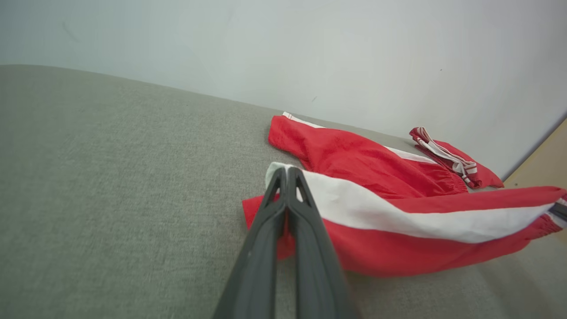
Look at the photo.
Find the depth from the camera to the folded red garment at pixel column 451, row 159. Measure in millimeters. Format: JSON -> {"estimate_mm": 440}
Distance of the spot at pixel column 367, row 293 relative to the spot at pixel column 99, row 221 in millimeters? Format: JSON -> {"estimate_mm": 208}
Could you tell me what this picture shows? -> A dark gripper is holding a piece of red and white fabric over a grey surface, with more red fabric lying behind it near a pale wall.
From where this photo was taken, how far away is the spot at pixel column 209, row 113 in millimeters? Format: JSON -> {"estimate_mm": 309}
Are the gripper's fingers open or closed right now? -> The gripper is closed.
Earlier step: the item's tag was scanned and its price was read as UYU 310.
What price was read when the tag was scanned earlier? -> The price was read as UYU 310.
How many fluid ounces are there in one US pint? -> 16 fluid ounces
